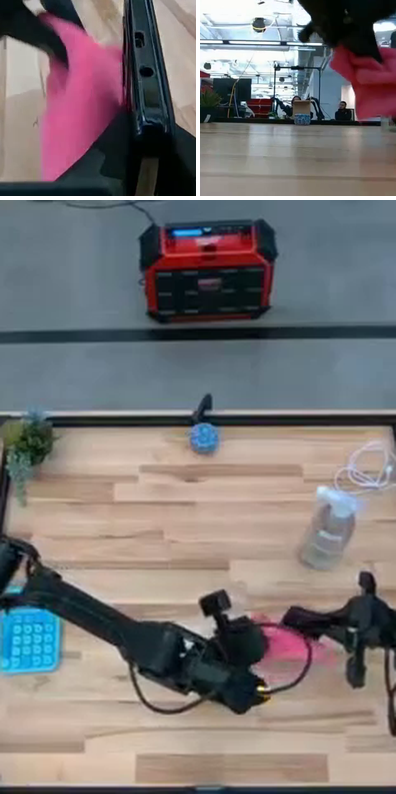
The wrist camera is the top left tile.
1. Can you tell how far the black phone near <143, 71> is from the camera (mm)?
88
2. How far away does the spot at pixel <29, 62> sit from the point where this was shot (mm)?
374
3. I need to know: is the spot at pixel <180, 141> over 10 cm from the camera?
No.
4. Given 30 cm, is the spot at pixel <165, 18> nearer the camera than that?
No.
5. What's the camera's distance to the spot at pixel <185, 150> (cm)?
7.1
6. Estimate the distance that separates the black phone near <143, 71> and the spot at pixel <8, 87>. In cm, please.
28.7
